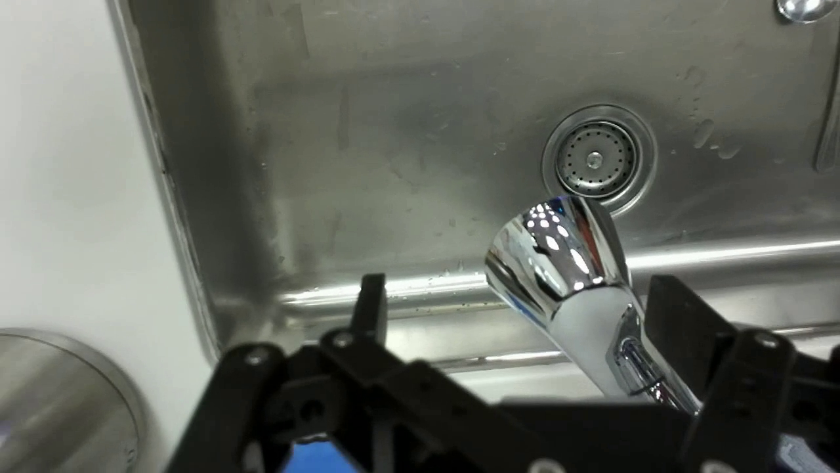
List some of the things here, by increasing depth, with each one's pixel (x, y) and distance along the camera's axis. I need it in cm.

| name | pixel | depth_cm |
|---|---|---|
| metal sink | [305, 150] | 47.8 |
| metal sink strainer | [597, 159] | 48.9 |

